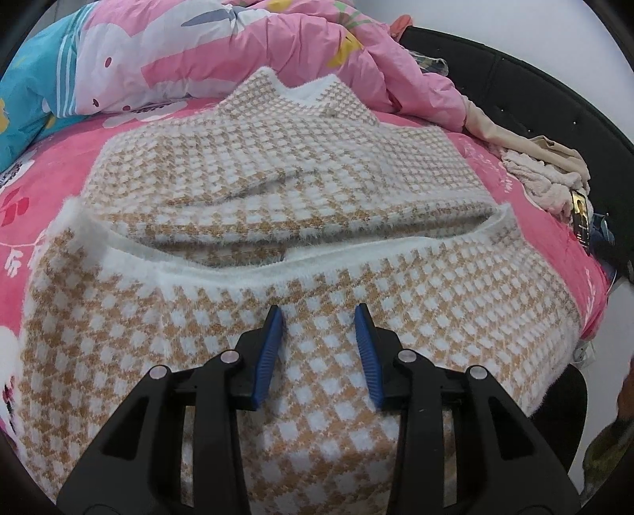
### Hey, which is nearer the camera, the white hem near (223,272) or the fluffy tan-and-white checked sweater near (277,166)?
The white hem

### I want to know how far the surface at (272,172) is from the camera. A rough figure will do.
159 mm

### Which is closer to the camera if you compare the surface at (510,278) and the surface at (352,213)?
The surface at (352,213)

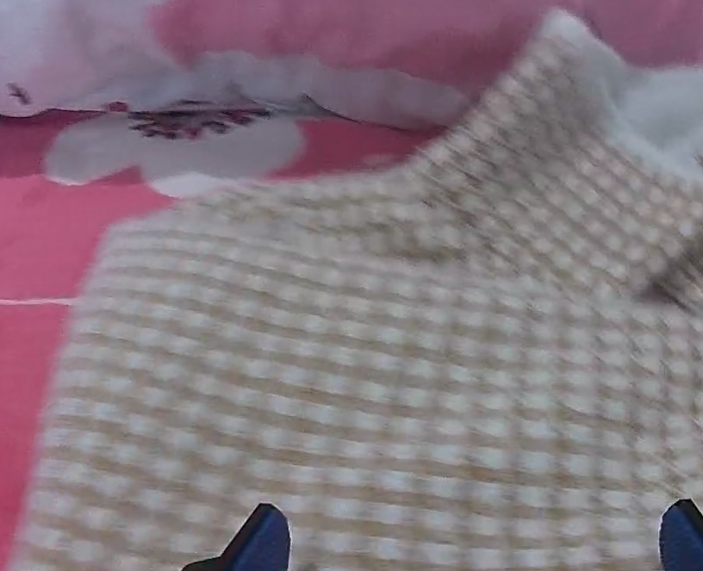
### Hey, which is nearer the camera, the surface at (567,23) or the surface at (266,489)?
The surface at (266,489)

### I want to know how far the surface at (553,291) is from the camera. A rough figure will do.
203 mm

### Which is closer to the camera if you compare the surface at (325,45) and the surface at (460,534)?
The surface at (460,534)

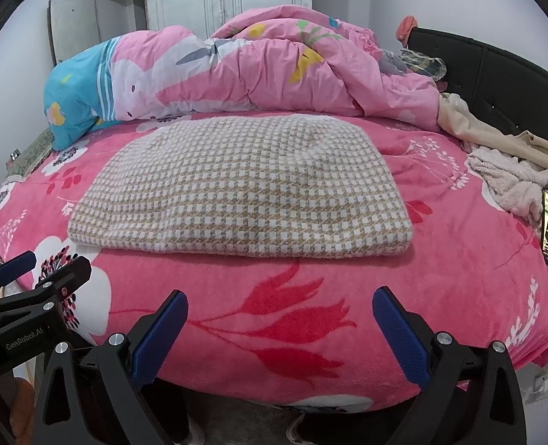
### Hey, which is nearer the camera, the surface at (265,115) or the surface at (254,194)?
The surface at (254,194)

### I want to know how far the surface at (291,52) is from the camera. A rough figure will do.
446 mm

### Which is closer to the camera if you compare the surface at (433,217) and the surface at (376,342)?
The surface at (376,342)

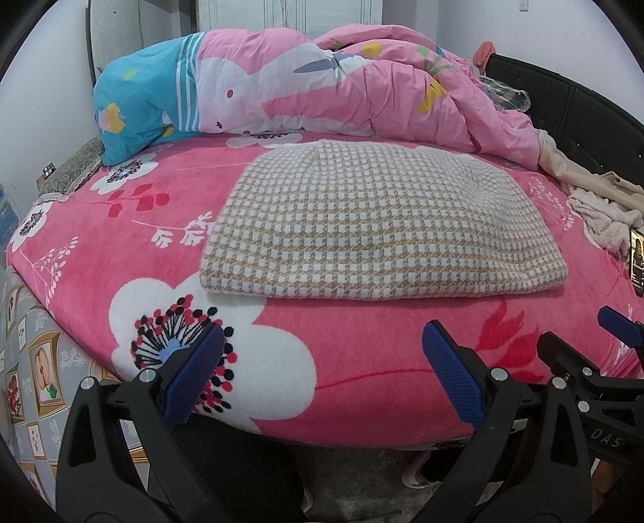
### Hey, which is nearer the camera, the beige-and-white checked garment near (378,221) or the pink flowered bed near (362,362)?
The pink flowered bed

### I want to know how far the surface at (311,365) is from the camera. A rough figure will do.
198 mm

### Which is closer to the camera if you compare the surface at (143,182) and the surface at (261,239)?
The surface at (261,239)

